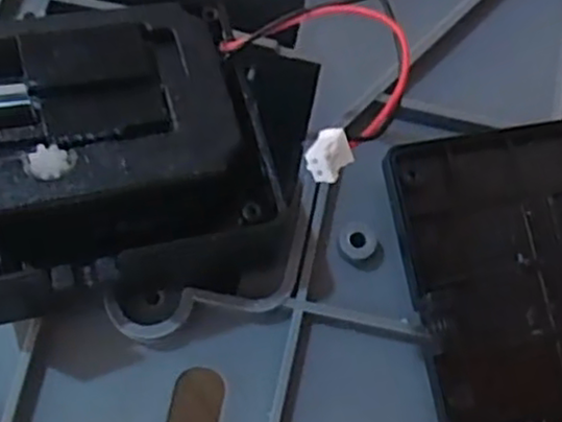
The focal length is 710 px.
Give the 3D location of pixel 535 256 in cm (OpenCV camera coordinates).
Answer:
(5.3, 1.0, 14.6)

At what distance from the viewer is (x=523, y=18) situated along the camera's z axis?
176 millimetres

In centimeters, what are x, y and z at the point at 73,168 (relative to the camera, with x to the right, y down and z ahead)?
(-3.7, -0.7, 12.9)

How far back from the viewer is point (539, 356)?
0.14 meters

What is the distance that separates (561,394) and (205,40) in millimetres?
99

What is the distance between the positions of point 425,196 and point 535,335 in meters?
0.04

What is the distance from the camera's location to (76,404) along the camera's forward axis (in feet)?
0.46

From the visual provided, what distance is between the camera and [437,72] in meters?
0.17

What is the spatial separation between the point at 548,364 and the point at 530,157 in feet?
0.14

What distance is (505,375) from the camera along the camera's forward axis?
0.454 ft

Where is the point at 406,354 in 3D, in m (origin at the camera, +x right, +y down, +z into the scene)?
(0.026, 0.030, 0.146)

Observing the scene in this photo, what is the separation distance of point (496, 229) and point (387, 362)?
0.04m

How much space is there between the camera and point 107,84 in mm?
135

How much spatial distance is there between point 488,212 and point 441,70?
0.04 metres

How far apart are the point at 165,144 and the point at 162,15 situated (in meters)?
0.03

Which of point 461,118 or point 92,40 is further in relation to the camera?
point 461,118

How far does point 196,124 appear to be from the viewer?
13.5 cm

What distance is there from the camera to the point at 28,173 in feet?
0.42

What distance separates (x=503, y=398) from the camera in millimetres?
136

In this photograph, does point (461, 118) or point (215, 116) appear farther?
point (461, 118)
